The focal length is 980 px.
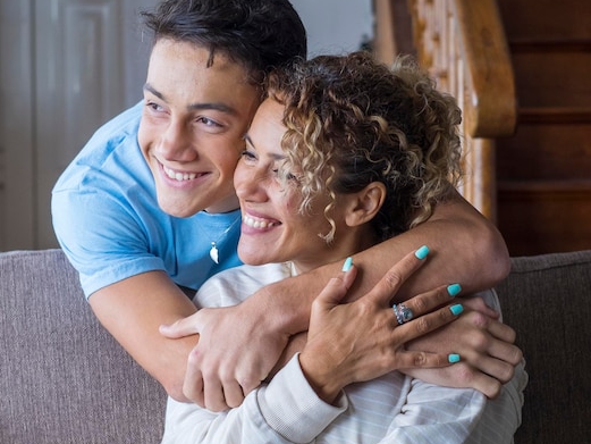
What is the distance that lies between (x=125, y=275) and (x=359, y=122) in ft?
1.49

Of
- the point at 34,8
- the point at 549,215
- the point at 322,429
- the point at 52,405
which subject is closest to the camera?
the point at 322,429

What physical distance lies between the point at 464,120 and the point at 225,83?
1.14 m

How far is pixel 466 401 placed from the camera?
1.33m

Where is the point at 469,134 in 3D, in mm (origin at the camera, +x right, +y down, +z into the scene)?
(439, -221, 2483)

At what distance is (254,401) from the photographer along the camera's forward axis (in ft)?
4.30

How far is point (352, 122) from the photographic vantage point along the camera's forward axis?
1356mm

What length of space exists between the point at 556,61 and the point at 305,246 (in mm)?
2281

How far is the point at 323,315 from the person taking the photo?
1329 millimetres

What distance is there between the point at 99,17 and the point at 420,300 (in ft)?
14.0

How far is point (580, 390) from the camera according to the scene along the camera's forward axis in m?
1.78

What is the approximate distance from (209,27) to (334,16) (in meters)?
3.79

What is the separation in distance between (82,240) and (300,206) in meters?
0.42

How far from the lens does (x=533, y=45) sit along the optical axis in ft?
11.2

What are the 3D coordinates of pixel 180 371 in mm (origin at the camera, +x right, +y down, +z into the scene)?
(-168, 220, 1428)

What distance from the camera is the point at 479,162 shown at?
2.59 m

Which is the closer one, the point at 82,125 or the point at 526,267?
the point at 526,267

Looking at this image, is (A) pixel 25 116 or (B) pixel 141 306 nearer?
(B) pixel 141 306

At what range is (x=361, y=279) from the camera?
4.50 ft

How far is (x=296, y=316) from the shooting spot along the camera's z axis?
1.36m

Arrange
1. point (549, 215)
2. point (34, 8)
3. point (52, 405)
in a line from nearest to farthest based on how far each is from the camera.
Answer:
point (52, 405) → point (549, 215) → point (34, 8)

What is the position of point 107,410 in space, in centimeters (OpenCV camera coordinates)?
(-33, 33, 168)
